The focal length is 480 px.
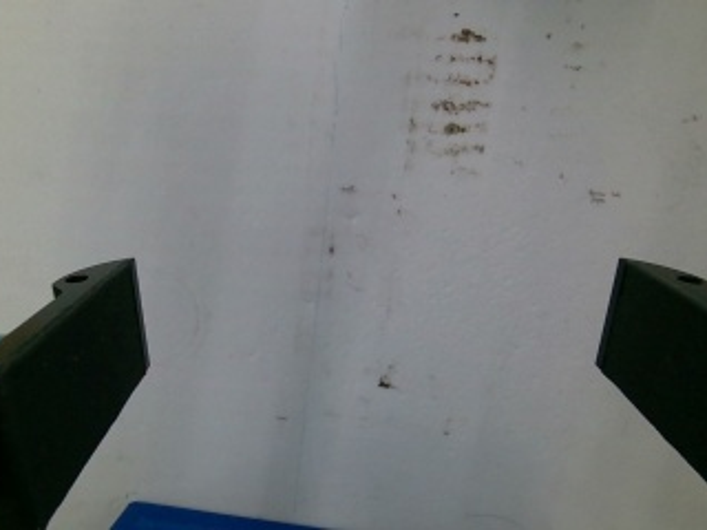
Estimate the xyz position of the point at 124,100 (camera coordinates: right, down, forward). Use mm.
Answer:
(-115, -83, 235)

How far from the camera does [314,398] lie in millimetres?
252

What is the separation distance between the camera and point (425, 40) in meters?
0.238

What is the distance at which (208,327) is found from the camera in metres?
0.246

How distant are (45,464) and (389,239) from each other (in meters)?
0.196

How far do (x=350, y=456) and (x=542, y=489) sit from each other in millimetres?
104

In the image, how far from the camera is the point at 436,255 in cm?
24.7

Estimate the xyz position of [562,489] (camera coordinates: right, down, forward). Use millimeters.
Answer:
(111, 120, 261)

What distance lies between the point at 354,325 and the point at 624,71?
0.606ft

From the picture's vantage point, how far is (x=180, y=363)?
0.248 metres

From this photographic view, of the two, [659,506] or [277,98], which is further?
[659,506]

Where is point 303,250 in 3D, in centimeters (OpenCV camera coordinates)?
(-2.6, -0.7, 24.5)

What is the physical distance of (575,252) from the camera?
25.0 cm

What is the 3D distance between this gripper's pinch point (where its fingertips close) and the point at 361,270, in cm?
13.3

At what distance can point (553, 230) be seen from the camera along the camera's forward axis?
0.815 ft

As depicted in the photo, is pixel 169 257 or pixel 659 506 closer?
pixel 169 257

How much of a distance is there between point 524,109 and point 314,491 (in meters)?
0.226

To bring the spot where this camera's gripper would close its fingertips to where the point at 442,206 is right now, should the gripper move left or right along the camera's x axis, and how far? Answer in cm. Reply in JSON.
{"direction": "right", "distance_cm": 4.1}

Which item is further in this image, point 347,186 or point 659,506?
point 659,506

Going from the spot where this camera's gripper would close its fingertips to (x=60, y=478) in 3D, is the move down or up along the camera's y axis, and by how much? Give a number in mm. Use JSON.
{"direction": "down", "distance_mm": 23}

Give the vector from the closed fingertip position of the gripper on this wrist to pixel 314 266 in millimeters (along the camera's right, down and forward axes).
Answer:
(-24, -7, 132)

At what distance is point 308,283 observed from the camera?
0.808 feet

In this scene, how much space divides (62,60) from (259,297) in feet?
0.508

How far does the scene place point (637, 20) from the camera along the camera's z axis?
241 millimetres

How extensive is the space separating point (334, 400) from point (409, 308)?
6.3 cm
